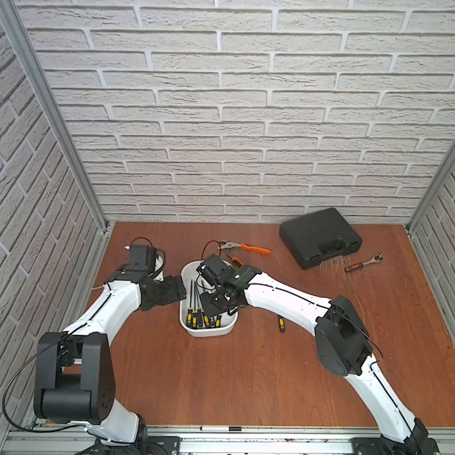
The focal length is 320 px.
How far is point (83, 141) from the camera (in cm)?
100.6
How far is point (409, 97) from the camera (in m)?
0.904
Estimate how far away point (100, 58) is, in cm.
82.7
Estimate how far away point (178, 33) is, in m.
0.782
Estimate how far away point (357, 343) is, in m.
0.604
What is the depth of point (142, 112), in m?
0.938
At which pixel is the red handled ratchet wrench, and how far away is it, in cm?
(379, 256), 111.3 cm
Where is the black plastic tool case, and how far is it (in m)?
(312, 239), 1.132 m
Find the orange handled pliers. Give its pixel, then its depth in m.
(229, 244), 1.161 m
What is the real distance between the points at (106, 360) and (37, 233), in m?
0.574
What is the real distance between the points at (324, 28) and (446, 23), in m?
0.285
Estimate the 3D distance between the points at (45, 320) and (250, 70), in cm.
88.5
